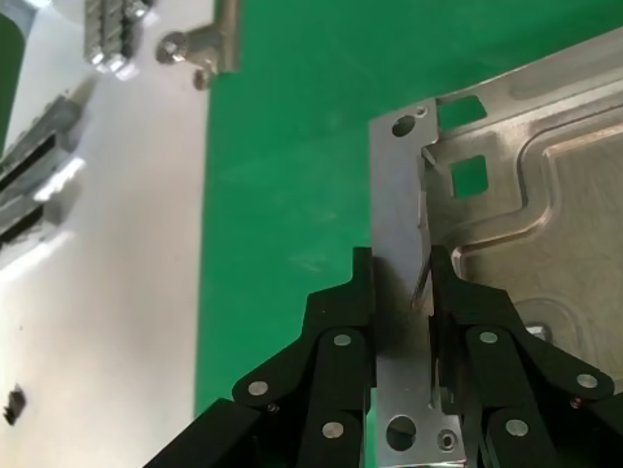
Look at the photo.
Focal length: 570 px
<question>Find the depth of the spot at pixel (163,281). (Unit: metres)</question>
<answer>0.508 metres</answer>
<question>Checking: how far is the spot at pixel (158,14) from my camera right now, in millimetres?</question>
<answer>655 millimetres</answer>
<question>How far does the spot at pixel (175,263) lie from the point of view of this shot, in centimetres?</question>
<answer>50.7 centimetres</answer>
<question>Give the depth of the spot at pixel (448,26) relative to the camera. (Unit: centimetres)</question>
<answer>26.6 centimetres</answer>
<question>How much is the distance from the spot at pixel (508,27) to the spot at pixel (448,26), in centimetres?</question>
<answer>3.1 centimetres</answer>
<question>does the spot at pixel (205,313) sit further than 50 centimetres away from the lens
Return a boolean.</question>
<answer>false</answer>
